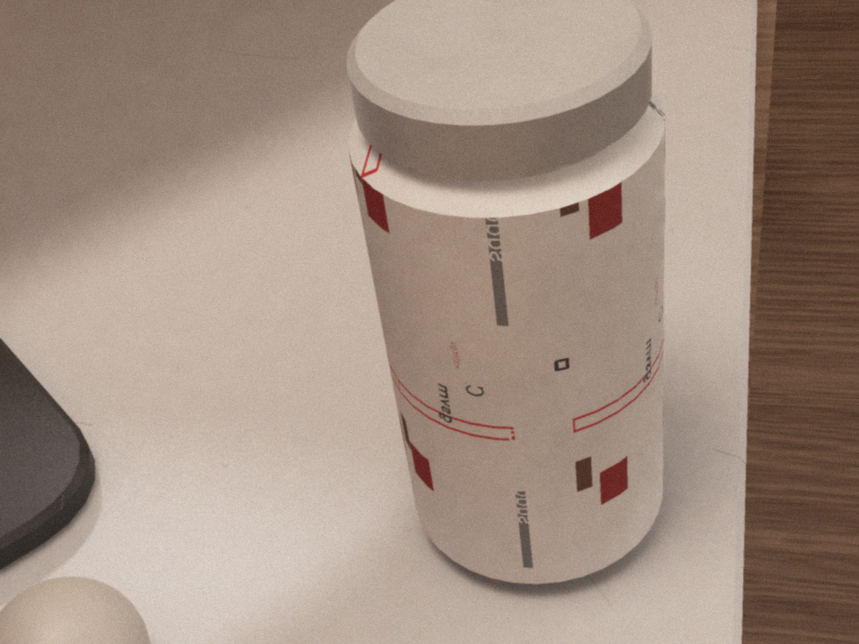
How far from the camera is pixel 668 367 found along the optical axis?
1.162 ft

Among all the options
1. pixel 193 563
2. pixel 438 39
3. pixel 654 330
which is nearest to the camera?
pixel 438 39

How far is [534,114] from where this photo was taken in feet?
0.708

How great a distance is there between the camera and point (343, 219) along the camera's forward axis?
42.8cm

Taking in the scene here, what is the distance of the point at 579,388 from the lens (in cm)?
25.6

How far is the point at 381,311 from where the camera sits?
0.269 meters

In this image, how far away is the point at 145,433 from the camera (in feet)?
1.178

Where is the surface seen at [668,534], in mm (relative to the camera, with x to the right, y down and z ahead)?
(59, 53, 309)

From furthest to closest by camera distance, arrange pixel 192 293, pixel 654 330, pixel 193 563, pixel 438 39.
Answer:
pixel 192 293 → pixel 193 563 → pixel 654 330 → pixel 438 39

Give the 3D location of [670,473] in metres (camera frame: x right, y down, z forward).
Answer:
(0.063, 0.039, 0.324)

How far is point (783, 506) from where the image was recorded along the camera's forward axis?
4.337ft

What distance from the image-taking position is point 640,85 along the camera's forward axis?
22.8 cm

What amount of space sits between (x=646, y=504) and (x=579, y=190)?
3.92 inches

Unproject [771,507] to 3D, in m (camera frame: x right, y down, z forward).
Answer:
(0.363, 0.197, 1.322)

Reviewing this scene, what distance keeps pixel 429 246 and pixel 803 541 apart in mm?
1143

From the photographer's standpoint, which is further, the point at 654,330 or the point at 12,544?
the point at 12,544

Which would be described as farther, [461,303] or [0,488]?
[0,488]

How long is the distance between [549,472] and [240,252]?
0.184 meters

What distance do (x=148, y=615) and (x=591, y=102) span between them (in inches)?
6.86

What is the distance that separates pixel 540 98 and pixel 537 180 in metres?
0.016

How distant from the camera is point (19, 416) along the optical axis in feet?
1.168

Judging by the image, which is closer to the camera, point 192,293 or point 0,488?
point 0,488

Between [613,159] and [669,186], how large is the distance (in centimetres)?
19.7
